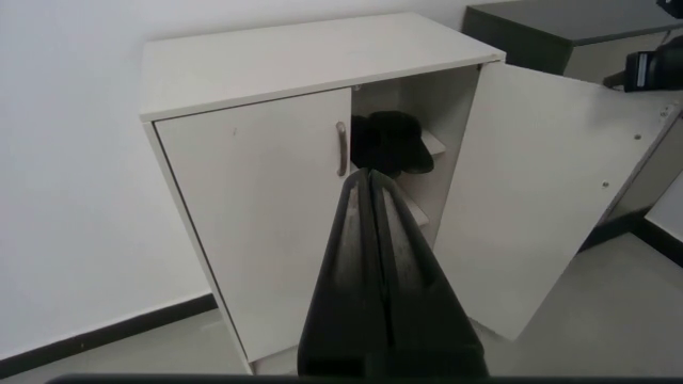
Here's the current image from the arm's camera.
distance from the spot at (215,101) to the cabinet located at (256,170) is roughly twelve centimetres
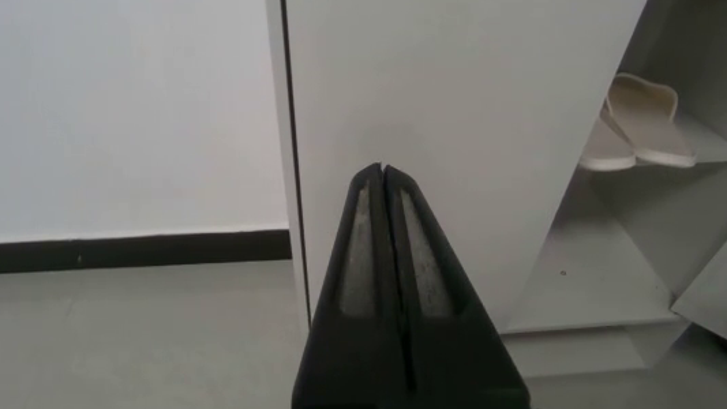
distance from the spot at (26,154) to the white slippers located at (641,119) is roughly ninety centimetres
